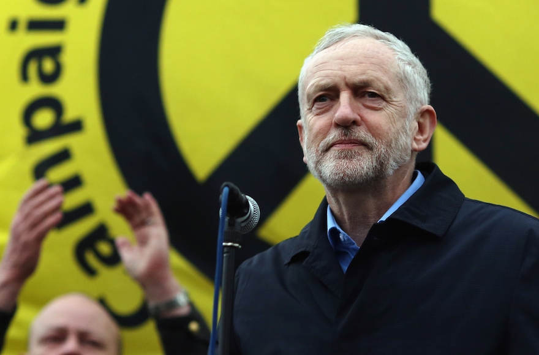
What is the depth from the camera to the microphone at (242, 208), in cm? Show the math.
Edges: (221, 185), (256, 226)
Real size across the line of sight ≈ 7.2 cm
Apparent size = sqrt((256 - 221)^2 + (226 - 185)^2) = 54 px
Focal length ≈ 2800 px
Distance = focal length * real size / apparent size = 2800 * 7.2 / 54 = 373.3 cm
